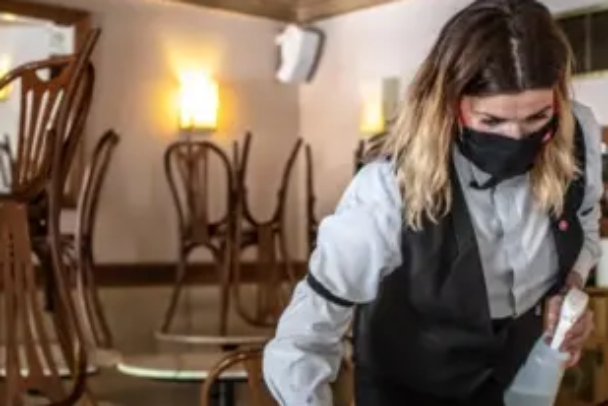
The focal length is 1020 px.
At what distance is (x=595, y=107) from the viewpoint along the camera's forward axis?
5.22m

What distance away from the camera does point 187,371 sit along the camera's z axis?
3.64 m

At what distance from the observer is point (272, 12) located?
272 inches

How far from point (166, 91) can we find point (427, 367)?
4.80 metres

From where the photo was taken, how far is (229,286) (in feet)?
17.7

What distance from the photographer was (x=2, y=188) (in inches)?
220

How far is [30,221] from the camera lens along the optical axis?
2.91m

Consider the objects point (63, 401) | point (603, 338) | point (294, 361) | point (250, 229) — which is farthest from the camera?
point (250, 229)

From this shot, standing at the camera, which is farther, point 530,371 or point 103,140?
point 103,140

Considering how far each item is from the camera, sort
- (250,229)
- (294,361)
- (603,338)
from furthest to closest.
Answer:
(250,229), (603,338), (294,361)

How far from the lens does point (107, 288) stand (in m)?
5.70

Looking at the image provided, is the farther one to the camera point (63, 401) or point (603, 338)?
point (603, 338)

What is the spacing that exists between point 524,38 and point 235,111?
16.9 ft

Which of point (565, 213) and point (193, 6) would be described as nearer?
point (565, 213)

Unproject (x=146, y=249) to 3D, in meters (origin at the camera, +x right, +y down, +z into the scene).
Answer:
(-0.94, 0.28, 6.14)

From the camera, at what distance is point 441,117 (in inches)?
63.4

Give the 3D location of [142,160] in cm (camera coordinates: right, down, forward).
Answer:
(-97, -25, 619)

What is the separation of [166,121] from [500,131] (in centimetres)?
486

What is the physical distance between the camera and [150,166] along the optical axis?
6218 millimetres

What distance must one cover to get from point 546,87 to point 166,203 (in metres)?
4.82

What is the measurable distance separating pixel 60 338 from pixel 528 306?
141 cm

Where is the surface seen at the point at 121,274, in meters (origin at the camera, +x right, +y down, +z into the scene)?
(-1.07, 0.42, 5.98)

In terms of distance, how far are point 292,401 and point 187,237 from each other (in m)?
4.10
